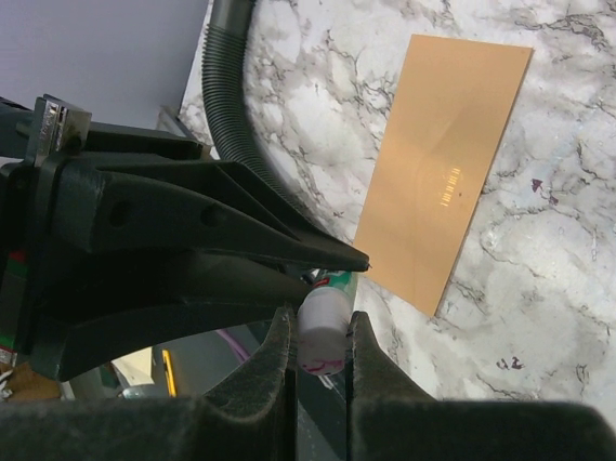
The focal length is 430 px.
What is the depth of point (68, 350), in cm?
11.9
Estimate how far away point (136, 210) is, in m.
0.12
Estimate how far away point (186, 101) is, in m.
0.63
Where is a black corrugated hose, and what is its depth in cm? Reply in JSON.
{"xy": [230, 22], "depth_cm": 49.2}
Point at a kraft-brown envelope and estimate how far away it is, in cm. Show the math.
Pixel: (458, 86)
Edges: (386, 287), (472, 41)
Size in the image = √((472 − 386)² + (287 − 41)²) = 261 px
Physical size ≈ 21.8 cm
Depth = focal length × physical size / size in the image = 430 × 21.8 / 261 = 35.9 cm
